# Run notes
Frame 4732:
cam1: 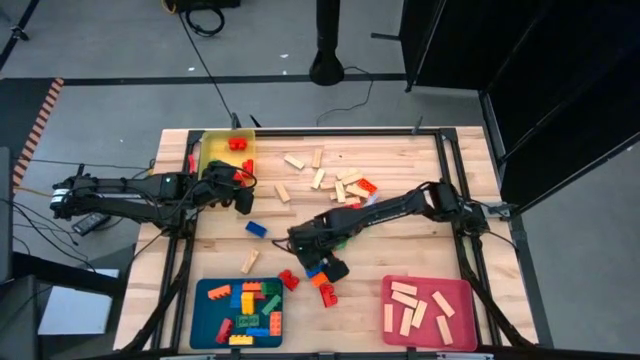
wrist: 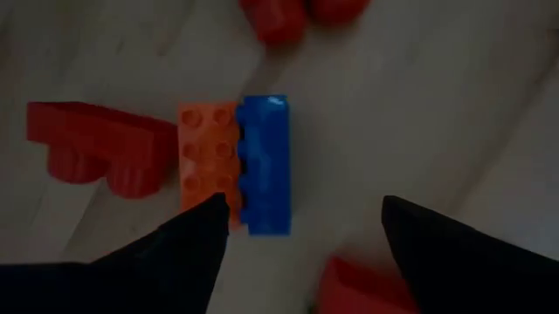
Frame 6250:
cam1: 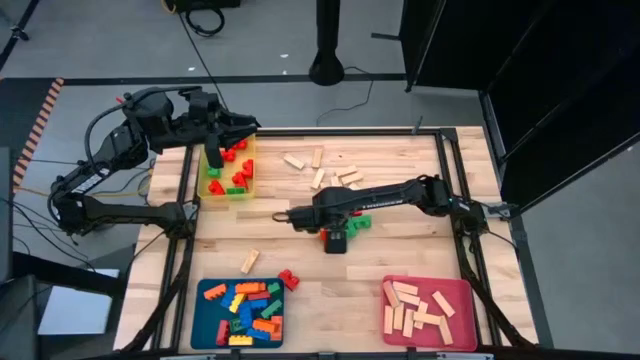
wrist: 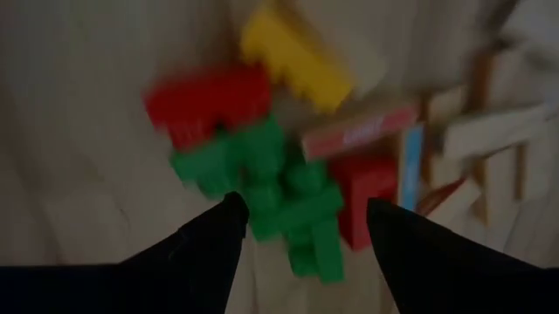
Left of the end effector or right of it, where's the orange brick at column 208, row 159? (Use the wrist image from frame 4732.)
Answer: Left.
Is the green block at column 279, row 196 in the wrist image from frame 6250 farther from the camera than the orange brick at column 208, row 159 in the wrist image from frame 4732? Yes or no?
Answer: Yes.
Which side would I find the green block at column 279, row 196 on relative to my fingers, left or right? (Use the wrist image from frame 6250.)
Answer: Left.
